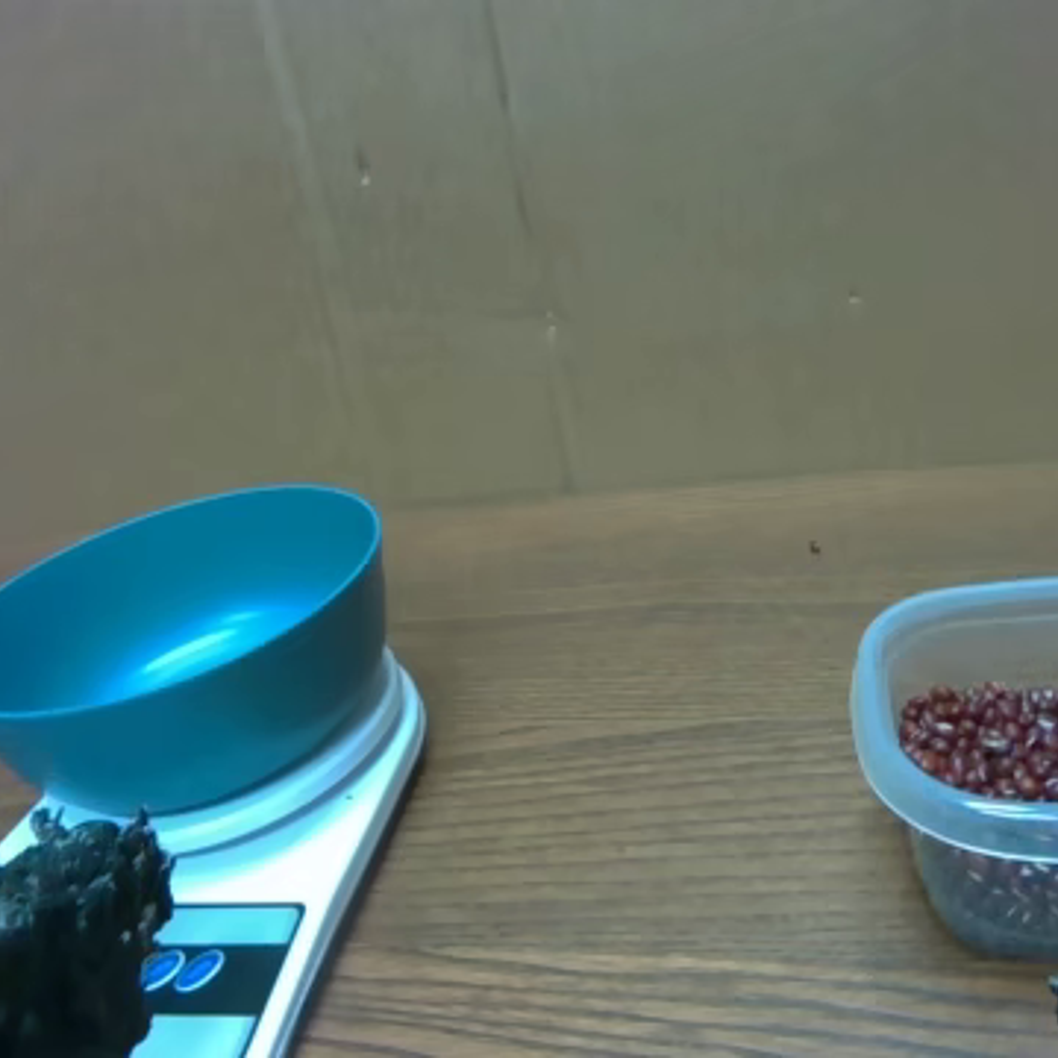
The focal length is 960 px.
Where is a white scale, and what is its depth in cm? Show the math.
Pixel: (271, 850)
Edges: (172, 814), (354, 897)
Size in pixels = √((354 − 172)² + (897 − 814)²) = 200 px
True size ≈ 7.3 cm
Depth = focal length × true size ÷ size in pixels = 960 × 7.3 ÷ 200 = 35.0 cm
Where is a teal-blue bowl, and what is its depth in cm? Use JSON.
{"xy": [166, 606], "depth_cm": 43.3}
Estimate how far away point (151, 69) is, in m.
0.576
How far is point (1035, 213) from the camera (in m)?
0.530
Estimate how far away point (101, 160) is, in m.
0.605
